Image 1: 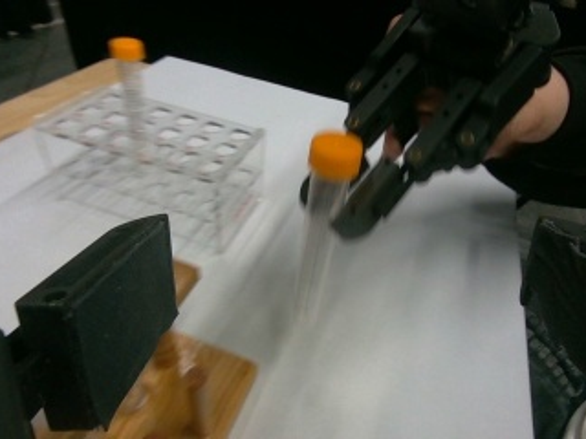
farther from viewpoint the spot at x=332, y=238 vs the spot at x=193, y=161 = The spot at x=193, y=161
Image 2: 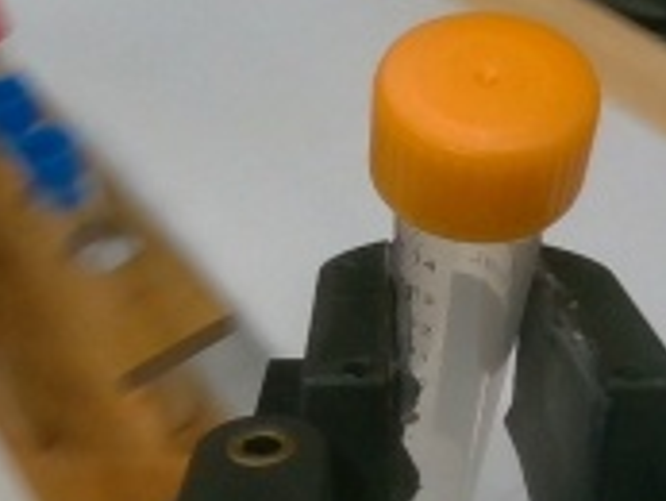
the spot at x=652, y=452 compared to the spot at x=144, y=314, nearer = The spot at x=652, y=452
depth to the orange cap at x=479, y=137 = 5.9 centimetres
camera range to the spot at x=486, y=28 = 6.6 centimetres
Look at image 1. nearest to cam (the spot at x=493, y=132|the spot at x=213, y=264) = The spot at x=493, y=132
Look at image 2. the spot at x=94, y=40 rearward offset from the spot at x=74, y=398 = 18.3 centimetres
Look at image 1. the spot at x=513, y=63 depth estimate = 16.6 centimetres
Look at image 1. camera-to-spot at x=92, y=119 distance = 31.6 centimetres
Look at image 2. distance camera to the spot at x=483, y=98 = 6.1 centimetres
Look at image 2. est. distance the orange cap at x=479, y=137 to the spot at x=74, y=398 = 26.5 centimetres
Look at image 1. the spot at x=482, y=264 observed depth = 33.2 centimetres
